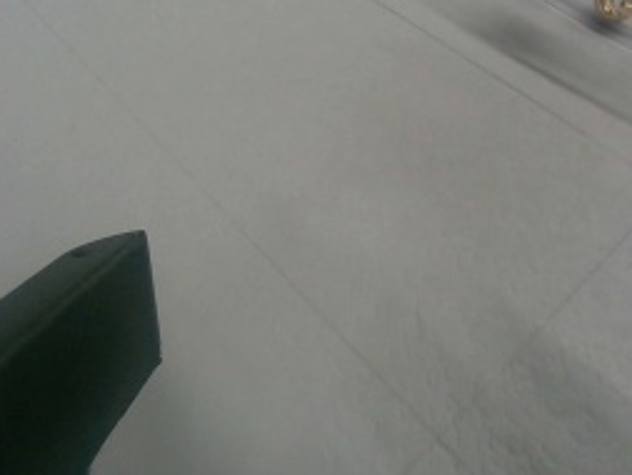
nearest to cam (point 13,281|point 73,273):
point 73,273
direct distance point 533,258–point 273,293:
7.0cm
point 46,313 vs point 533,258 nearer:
point 46,313
